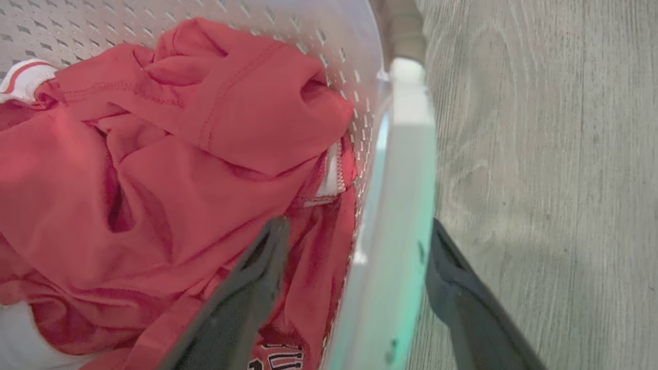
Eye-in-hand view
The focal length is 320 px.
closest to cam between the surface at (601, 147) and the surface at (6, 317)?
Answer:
The surface at (6, 317).
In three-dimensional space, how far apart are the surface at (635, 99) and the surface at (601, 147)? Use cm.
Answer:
5 centimetres.
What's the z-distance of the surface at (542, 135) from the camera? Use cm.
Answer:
22 centimetres.
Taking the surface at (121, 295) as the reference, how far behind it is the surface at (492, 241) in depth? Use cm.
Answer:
3 centimetres.
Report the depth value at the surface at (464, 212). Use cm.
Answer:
22 centimetres.
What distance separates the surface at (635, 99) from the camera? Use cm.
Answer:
21 centimetres.
